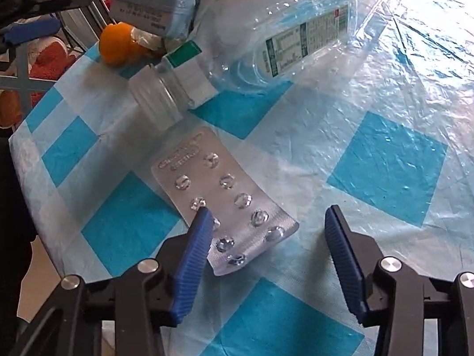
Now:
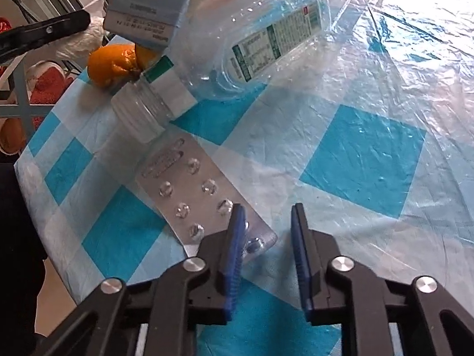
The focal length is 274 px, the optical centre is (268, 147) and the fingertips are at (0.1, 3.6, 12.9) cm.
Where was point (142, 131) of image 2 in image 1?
[160, 117]
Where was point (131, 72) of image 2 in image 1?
[153, 53]
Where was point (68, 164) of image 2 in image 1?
[69, 144]
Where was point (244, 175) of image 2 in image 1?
[268, 173]
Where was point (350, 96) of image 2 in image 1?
[377, 104]
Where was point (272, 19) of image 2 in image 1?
[306, 17]
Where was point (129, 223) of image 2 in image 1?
[137, 213]
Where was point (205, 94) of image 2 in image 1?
[225, 85]
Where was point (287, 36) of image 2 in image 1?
[317, 36]
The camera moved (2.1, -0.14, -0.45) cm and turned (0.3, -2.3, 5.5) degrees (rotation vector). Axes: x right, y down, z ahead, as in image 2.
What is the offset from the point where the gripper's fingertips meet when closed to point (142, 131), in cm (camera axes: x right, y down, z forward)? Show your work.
Match in image 1: (160, 117)
Lens distortion: too large to triangulate
Estimated depth ≈ 15.6 cm
Right of the camera ≈ -7.8 cm
Down from the camera ≈ -1.0 cm
From the fingertips = (right, down, depth) - fingertips = (-7.8, -1.0, 15.6) - (0.1, 3.6, 12.9) = (-7.9, -4.6, 2.7) cm
Would closing now pinch that exact spot? no
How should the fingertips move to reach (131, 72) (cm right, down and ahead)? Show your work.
Match in image 1: (153, 53)
Lens distortion: too large to triangulate
Estimated depth ≈ 23.5 cm
Right of the camera ≈ -13.4 cm
Down from the camera ≈ -7.3 cm
From the fingertips = (right, down, depth) - fingertips = (-13.4, -7.3, 23.5) - (0.1, 3.6, 12.9) = (-13.5, -10.9, 10.6) cm
Would closing now pinch that exact spot? no
